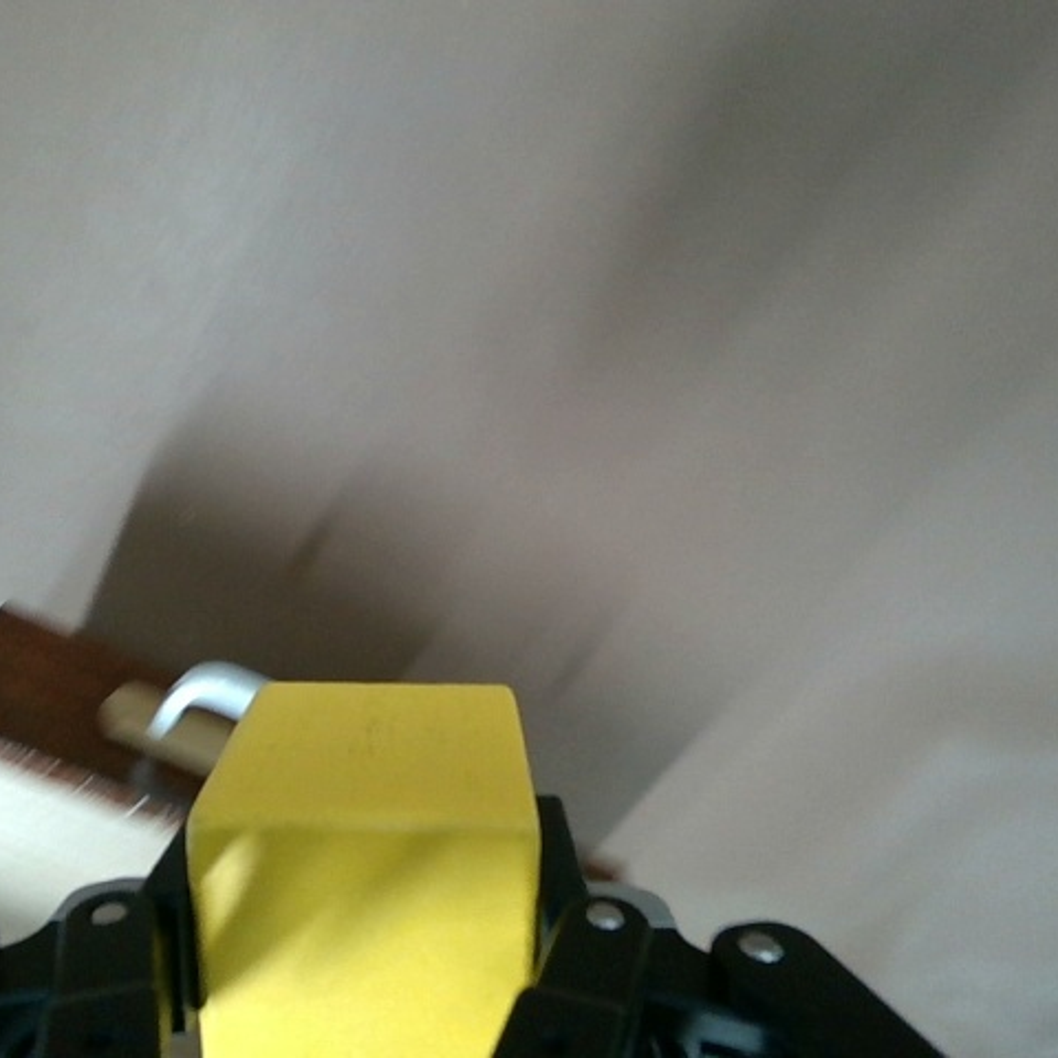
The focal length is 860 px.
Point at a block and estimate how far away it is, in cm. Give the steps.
Position in the image: (364, 821)
Edge pixels: (190, 870), (536, 870)
Apparent size = 536 - 190 = 346 px
Actual size ≈ 5.1 cm
Depth = focal length · actual size / apparent size = 860 · 5.1 / 346 = 12.7 cm
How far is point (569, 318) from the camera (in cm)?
40.7
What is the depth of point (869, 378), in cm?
41.8
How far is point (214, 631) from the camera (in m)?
0.494
